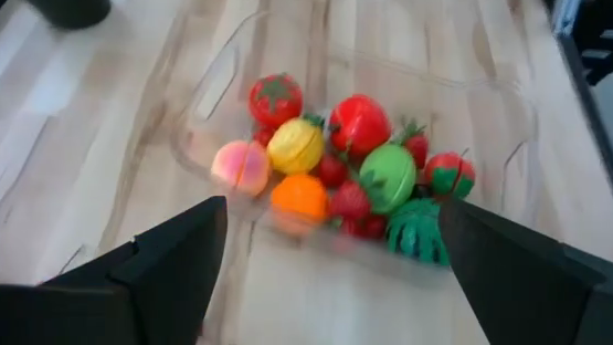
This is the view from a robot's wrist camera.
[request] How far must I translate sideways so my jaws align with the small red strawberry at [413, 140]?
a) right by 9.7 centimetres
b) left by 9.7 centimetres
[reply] a) right by 9.7 centimetres
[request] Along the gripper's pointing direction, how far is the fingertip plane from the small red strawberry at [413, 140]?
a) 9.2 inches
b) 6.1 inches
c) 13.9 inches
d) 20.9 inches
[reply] a) 9.2 inches
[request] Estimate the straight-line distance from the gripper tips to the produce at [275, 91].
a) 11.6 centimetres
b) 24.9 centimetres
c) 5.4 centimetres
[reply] b) 24.9 centimetres
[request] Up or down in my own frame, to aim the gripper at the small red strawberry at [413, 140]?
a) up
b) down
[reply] b) down
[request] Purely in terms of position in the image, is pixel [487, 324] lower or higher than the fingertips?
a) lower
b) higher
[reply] a) lower
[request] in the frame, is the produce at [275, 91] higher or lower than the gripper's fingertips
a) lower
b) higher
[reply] b) higher
